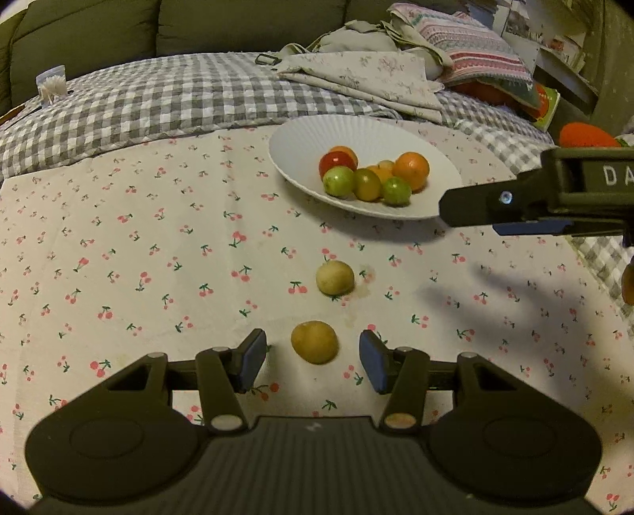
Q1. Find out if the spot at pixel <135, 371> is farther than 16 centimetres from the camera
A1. nope

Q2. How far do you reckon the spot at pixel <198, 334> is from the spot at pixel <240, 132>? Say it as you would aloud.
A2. thirty centimetres

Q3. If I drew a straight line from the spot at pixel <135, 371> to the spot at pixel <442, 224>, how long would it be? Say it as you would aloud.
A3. thirty centimetres

